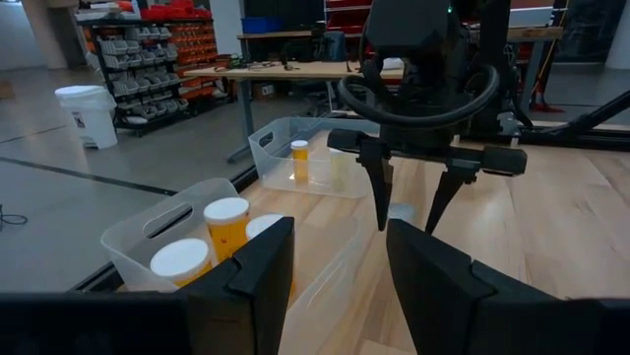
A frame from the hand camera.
1. Could a parallel gripper set to 3.5 inches close around the white cap at (226,210)?
yes
